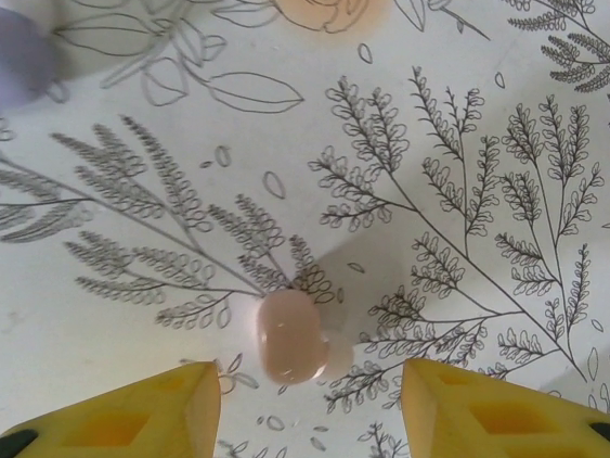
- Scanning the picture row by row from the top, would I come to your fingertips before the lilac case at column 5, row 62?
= no
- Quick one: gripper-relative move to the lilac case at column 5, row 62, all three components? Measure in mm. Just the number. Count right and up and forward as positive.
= [-51, 66, 4]
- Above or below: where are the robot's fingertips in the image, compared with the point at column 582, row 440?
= above
